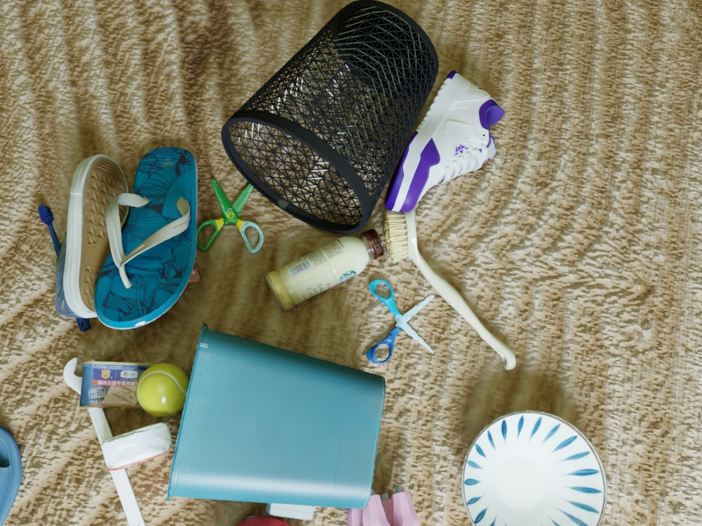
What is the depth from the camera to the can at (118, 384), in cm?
85.6
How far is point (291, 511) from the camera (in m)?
0.820
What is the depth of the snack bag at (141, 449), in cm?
81.1
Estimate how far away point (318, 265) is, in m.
0.879
